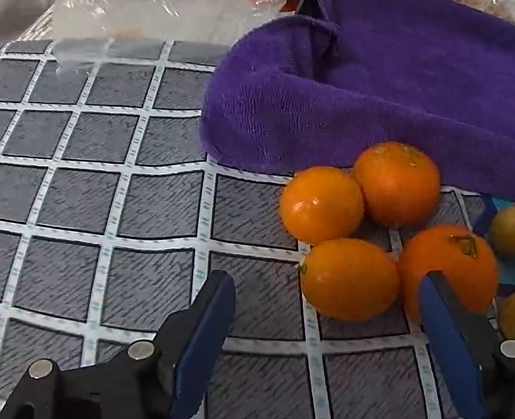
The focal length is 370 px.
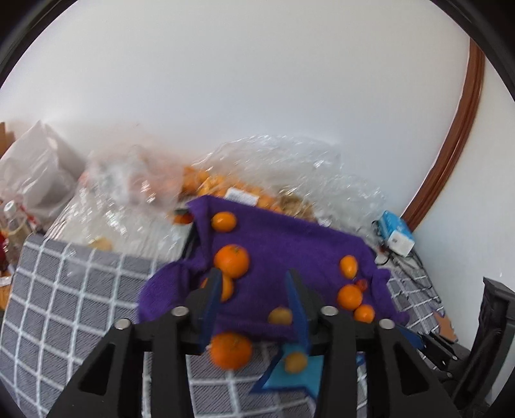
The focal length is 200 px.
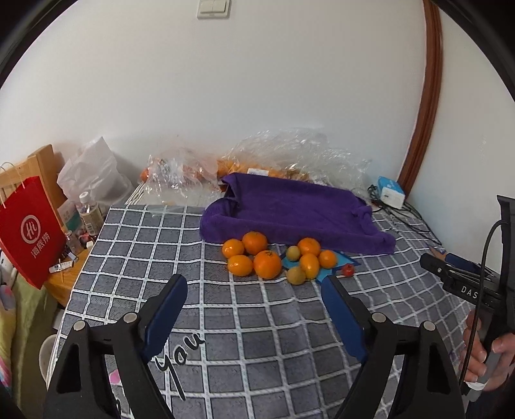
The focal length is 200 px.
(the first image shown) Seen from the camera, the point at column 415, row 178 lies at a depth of 14.3 centimetres.
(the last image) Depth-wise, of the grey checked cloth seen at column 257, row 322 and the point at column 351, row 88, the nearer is the grey checked cloth seen at column 257, row 322.
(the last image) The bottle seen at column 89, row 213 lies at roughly 36.0 centimetres from the camera.
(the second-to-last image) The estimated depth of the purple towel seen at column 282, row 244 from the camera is 33.0 centimetres.
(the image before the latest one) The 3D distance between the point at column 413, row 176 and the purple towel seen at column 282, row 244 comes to 54.5 centimetres.
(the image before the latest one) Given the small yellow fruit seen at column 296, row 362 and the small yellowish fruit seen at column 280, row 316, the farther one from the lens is the small yellowish fruit.
